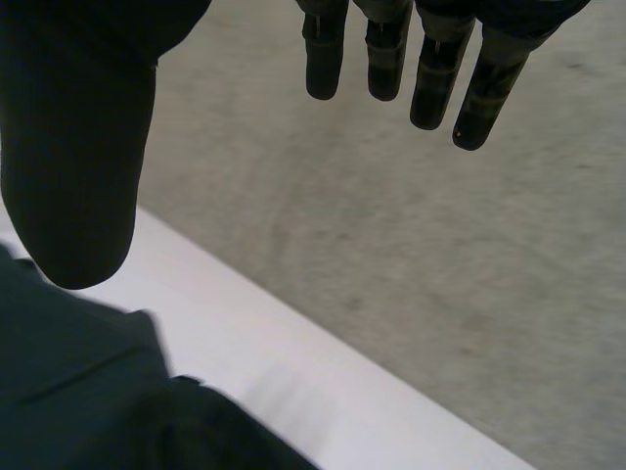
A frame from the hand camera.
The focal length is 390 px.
In camera coordinates, point 534,229 has a depth of 58.7cm.
Point 586,241 appears at a camera distance of 56.6cm.
When point 573,121 and point 257,195 are compared by camera distance, the farther is point 257,195.
Point 240,273 sits 74.8cm from the camera.
The photo places point 587,430 at a depth of 59.3cm.
Seen from the camera, point 340,398 lies at a depth of 55.0cm.
